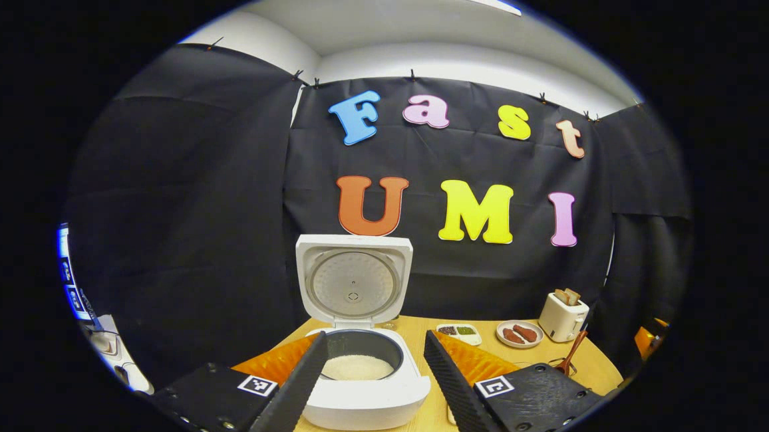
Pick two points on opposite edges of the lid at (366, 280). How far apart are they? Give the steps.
Real size ≈ 22.1 cm
Edge pixels: (299, 279), (408, 282)
Apparent size = √((408 - 299)² + (282 - 279)²) = 109 px
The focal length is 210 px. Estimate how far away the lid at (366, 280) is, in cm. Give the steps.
Distance = focal length · real size / apparent size = 210 · 22.1 / 109 = 42.6 cm
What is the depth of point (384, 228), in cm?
85.7
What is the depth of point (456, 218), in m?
0.822
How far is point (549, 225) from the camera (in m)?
0.731
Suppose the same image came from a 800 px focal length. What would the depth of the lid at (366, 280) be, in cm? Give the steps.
Distance = focal length · real size / apparent size = 800 · 22.1 / 109 = 162.2 cm
